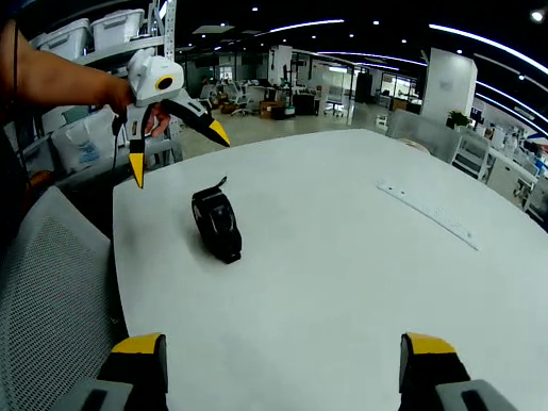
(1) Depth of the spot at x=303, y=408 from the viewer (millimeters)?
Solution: 147 mm.
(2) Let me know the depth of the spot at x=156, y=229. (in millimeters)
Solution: 374 mm.
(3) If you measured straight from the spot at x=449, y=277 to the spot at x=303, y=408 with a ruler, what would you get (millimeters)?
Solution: 305 mm.
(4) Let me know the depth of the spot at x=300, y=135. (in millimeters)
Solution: 878 mm.
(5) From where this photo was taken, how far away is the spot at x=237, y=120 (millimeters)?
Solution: 4303 mm.
